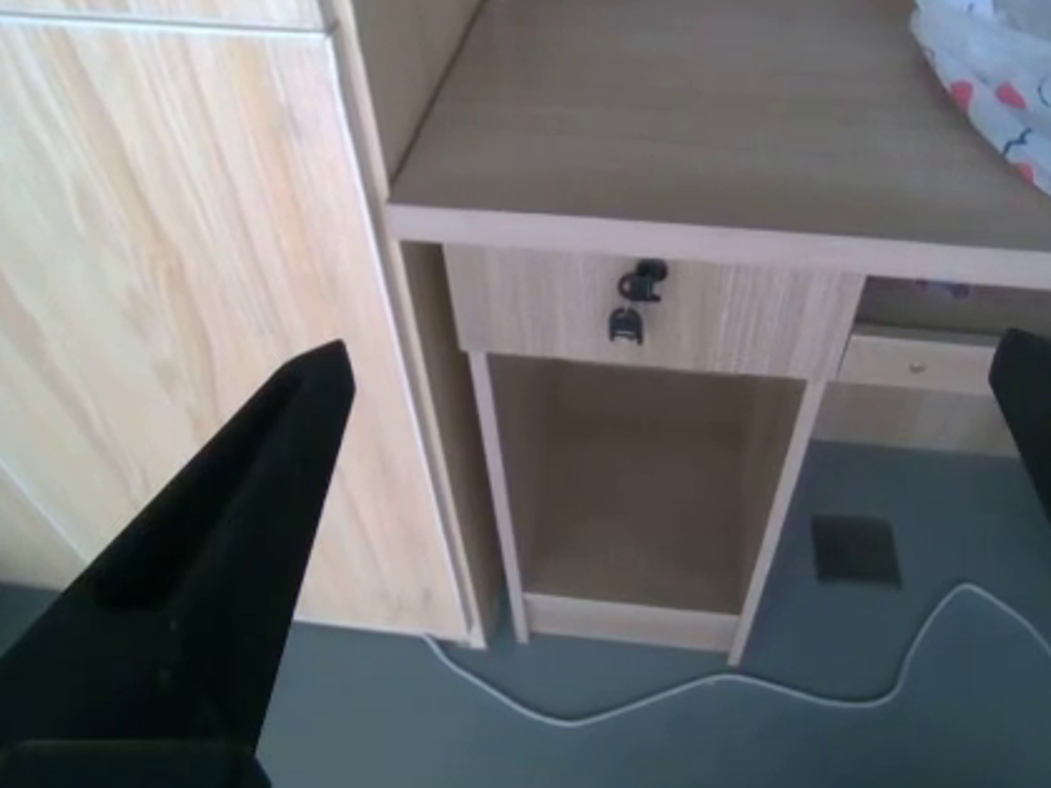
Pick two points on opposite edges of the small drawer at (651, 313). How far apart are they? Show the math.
Actual span ≈ 29.2 cm
Edges: (453, 298), (849, 328)
Span in pixels = √((849 − 453)² + (328 − 298)²) = 397 px
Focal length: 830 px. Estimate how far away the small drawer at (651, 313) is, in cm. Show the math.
Distance from the camera = focal length × actual span / span in pixels = 830 × 29.2 / 397 = 61.0 cm
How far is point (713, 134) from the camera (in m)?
0.608
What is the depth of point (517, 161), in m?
0.582
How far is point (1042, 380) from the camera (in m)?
0.119
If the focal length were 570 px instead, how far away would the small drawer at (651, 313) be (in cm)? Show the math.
Distance from the camera = focal length × actual span / span in pixels = 570 × 29.2 / 397 = 41.9 cm
